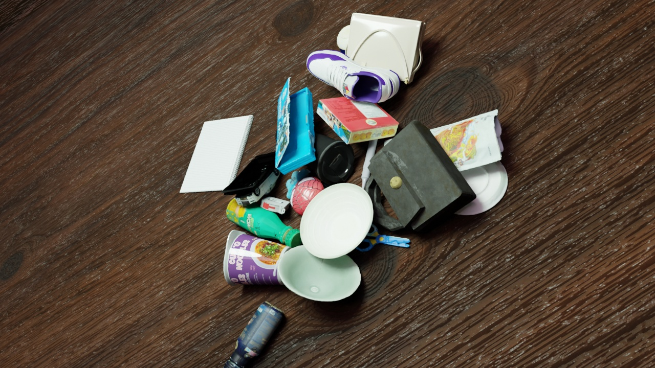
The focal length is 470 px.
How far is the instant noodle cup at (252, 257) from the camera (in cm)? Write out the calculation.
Opposite edges: (225, 248), (289, 248)
Real size ~ 14.0 cm
Size in the image = 289 - 225 = 64 px
Distance = focal length * real size / size in the image = 470 * 14.0 / 64 = 102.8 cm
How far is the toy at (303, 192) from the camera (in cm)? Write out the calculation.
Opposite edges: (317, 177), (292, 208)
Real size ~ 9.3 cm
Size in the image = sqrt((317 - 292)**2 + (208 - 177)**2) = 40 px
Distance = focal length * real size / size in the image = 470 * 9.3 / 40 = 109.3 cm
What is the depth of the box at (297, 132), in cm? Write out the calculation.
Opposite edges: (290, 78), (290, 172)
Real size ~ 22.0 cm
Size in the image = 172 - 78 = 94 px
Distance = focal length * real size / size in the image = 470 * 22.0 / 94 = 110.0 cm
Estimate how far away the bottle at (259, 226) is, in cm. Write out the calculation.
Opposite edges: (226, 209), (301, 240)
Real size ~ 19.0 cm
Size in the image = sqrt((301 - 226)**2 + (240 - 209)**2) = 81 px
Distance = focal length * real size / size in the image = 470 * 19.0 / 81 = 110.2 cm
